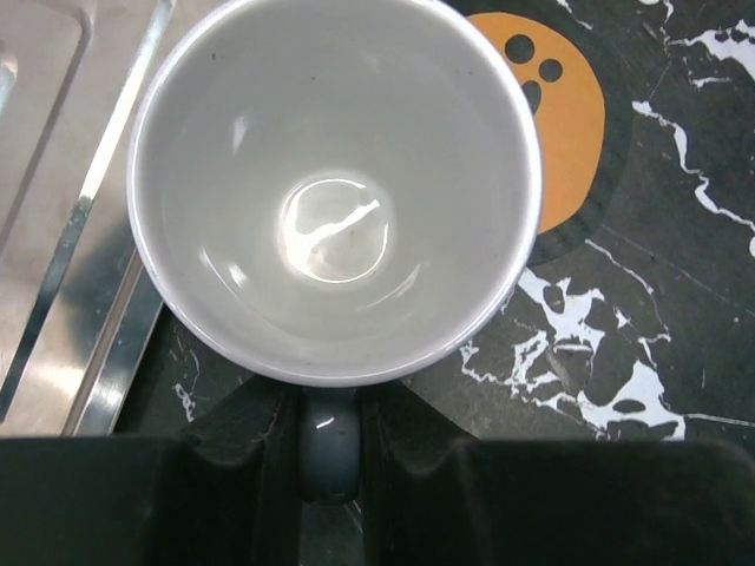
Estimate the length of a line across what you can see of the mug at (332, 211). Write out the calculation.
Physical size ≈ 7.0 cm
Edge pixels: (159, 70), (477, 328)
Size in pixels = sqrt((477 - 159)^2 + (328 - 70)^2) = 409 px
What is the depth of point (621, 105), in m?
0.166
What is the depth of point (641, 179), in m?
0.166
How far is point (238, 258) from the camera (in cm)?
10.9
